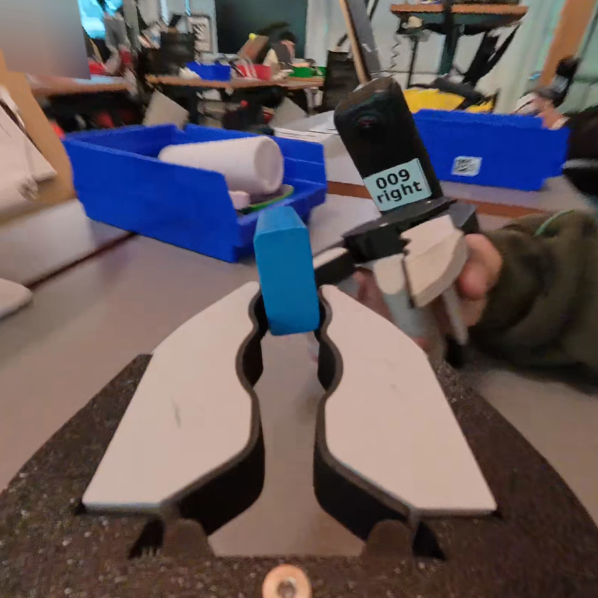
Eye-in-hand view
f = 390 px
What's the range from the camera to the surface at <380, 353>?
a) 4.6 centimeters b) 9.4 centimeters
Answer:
b) 9.4 centimeters
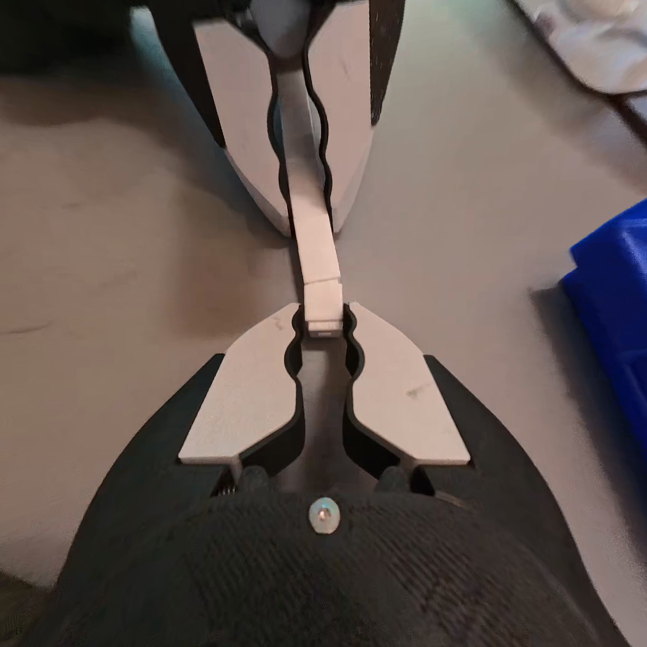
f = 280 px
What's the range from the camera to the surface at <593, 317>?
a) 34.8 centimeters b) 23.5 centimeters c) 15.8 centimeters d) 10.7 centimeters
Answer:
c) 15.8 centimeters
